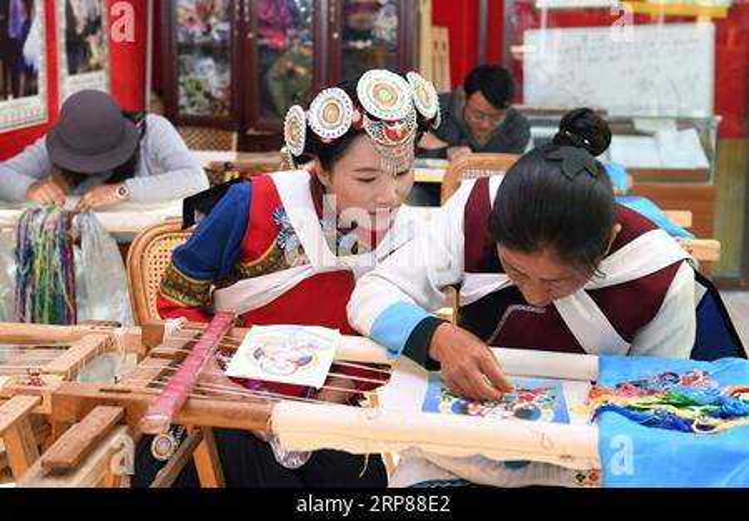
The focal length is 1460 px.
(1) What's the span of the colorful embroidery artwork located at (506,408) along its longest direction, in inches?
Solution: 9.8
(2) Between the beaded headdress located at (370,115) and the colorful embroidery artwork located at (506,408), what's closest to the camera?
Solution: colorful embroidery artwork
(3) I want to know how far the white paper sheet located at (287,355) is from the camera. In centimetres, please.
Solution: 271.2
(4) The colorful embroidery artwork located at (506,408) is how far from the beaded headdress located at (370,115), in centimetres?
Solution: 79.5
